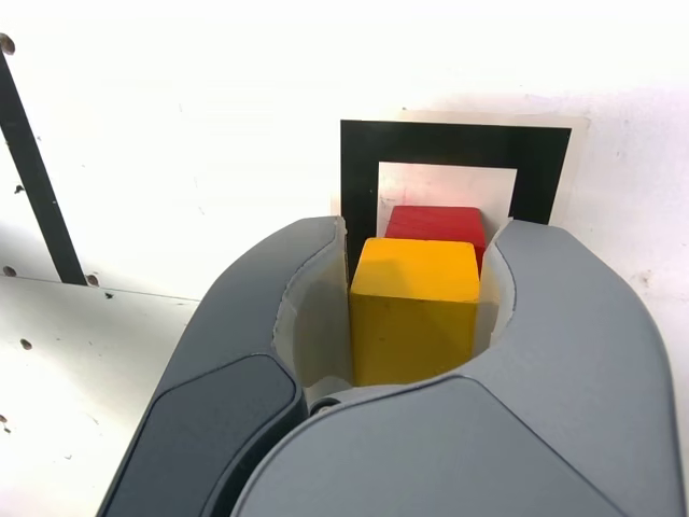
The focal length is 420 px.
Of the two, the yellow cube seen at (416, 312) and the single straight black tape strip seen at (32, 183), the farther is the single straight black tape strip.
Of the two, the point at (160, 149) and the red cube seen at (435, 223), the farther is the point at (160, 149).
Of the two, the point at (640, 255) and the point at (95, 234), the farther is the point at (95, 234).
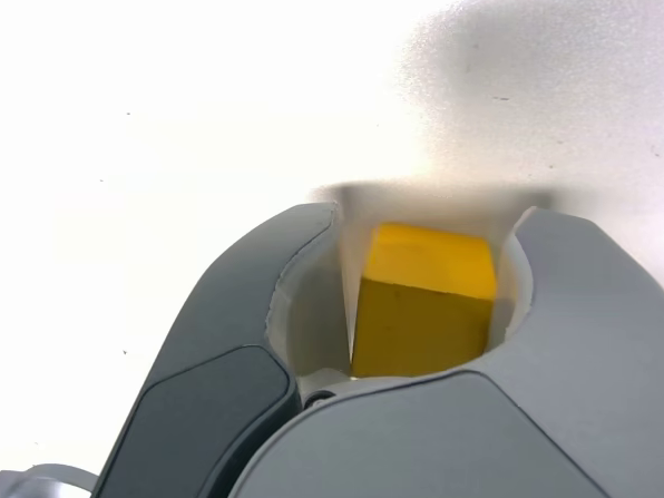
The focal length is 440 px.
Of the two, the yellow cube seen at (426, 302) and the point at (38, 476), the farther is the point at (38, 476).
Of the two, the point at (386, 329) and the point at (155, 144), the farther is the point at (155, 144).
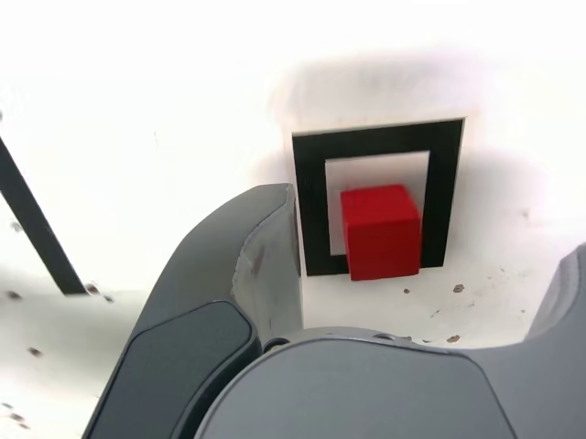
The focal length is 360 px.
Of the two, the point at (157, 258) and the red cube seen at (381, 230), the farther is the point at (157, 258).
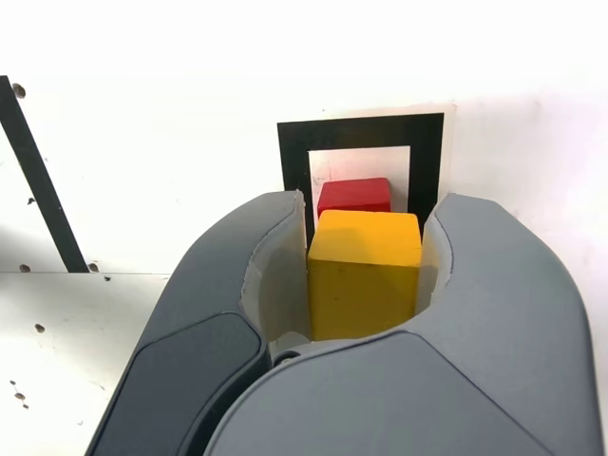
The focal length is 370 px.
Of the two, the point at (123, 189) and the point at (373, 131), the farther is the point at (123, 189).
